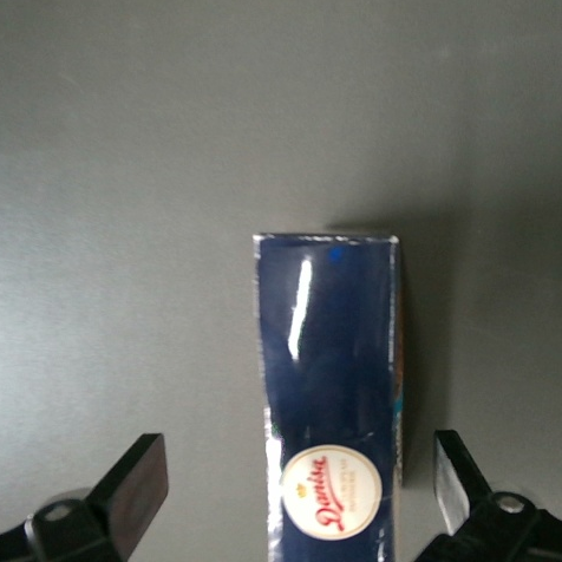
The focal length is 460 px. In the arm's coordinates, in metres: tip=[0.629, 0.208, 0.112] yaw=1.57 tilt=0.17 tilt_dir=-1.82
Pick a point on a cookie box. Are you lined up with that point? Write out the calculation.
Cookie box: pixel (328, 398)
Spot straight below the gripper: (301, 420)
Error right in the image ≈ 0.011 m
Error up in the image ≈ 0.009 m
Image right, in the arm's axes = (cos(yaw), sin(yaw)) = (cos(1.57), sin(1.57)) = (0.001, 1.000)
Image up, in the arm's axes = (-sin(yaw), cos(yaw)) = (-1.000, 0.001)
Move = error right * image right + error up * image up = 0.011 * (0.001, 1.000) + 0.009 * (-1.000, 0.001) = (-0.009, 0.011) m
Goal = tip + move = (0.629, 0.208) + (-0.009, 0.011) = (0.620, 0.219) m
Length of the move = sqrt((-0.009)^2 + 0.011^2) = 0.014 m
Lined up (within 0.02 m)? 0.014 < 0.02, so yes
